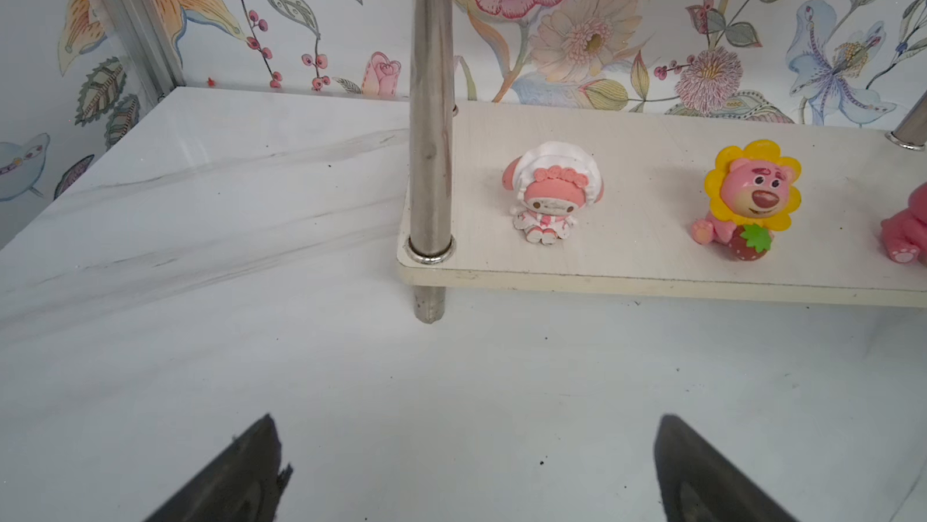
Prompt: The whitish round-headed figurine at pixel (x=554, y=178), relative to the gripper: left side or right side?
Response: right

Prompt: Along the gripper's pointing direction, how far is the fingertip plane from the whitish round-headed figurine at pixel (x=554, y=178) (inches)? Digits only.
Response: 6

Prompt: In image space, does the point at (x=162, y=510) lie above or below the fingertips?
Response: below

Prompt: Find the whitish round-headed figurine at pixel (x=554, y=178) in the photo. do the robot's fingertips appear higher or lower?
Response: lower

